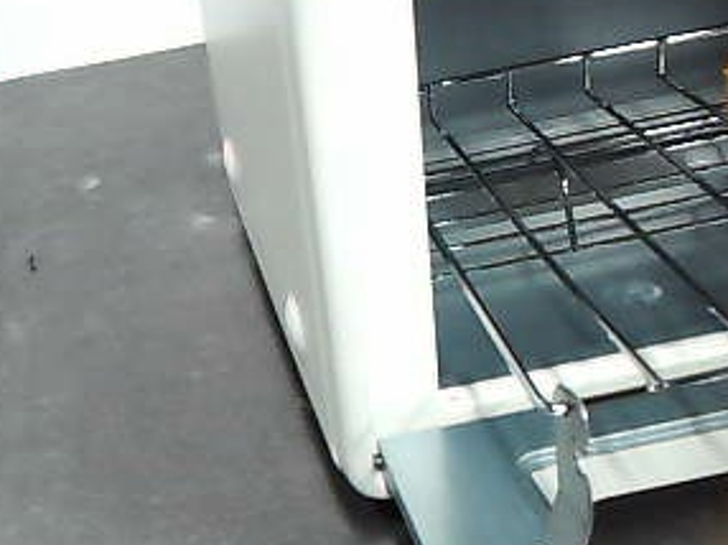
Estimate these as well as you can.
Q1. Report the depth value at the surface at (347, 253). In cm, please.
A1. 25.9 centimetres

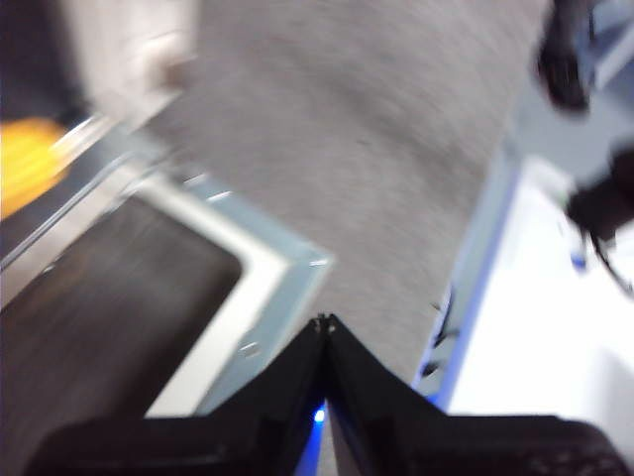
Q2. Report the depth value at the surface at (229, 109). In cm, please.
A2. 36.4 centimetres

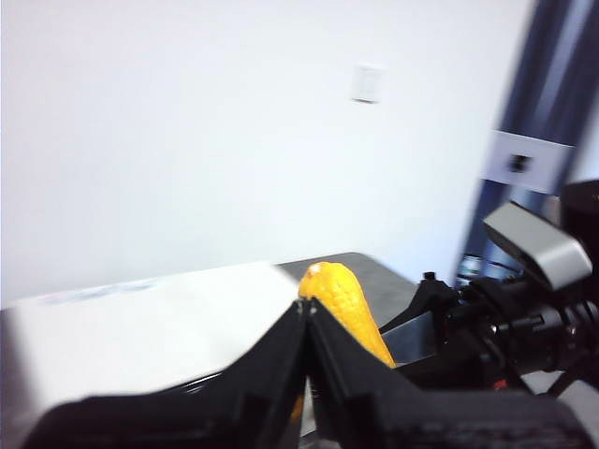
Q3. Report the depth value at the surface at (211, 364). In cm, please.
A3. 43.8 centimetres

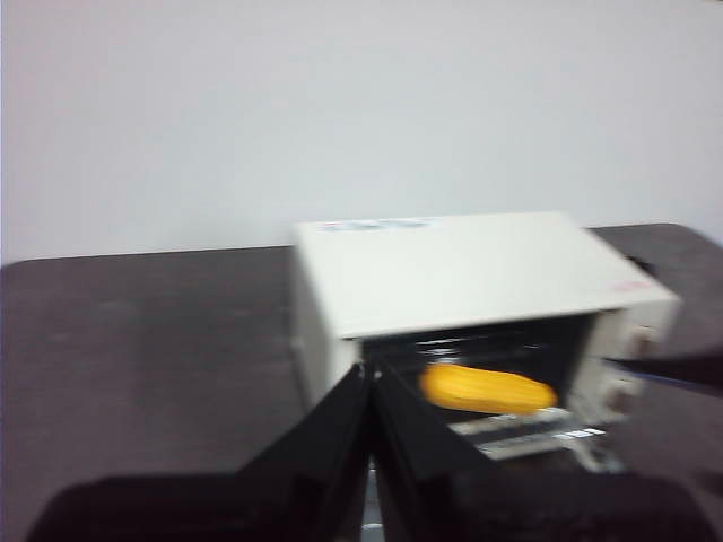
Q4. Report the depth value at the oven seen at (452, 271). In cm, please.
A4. 51.4 centimetres

